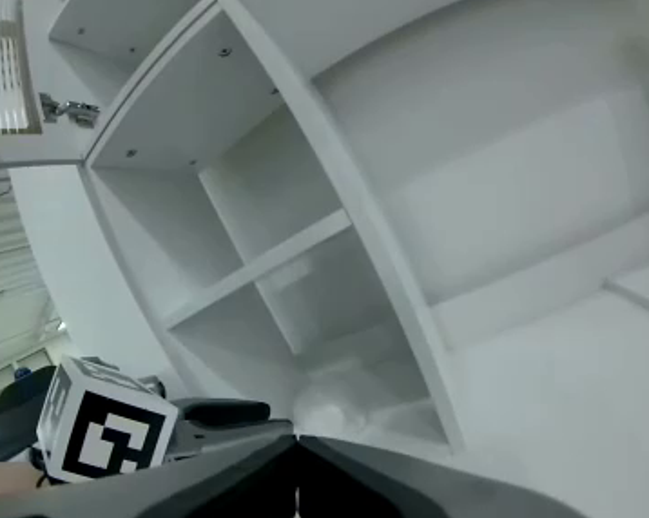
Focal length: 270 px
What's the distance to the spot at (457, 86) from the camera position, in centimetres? 40.0 centimetres
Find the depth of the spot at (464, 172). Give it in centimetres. 42.1 centimetres
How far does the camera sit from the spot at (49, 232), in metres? 0.870 metres
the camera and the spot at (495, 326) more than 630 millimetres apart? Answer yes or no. No
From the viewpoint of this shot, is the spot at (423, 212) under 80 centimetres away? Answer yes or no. Yes
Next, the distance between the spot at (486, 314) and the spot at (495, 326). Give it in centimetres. 2.7 centimetres
